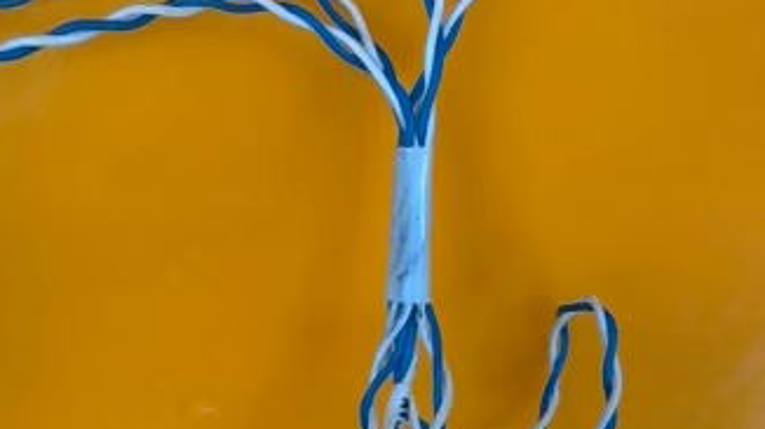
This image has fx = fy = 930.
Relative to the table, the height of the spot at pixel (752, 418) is 0.0cm.
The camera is 12.7cm above the table.
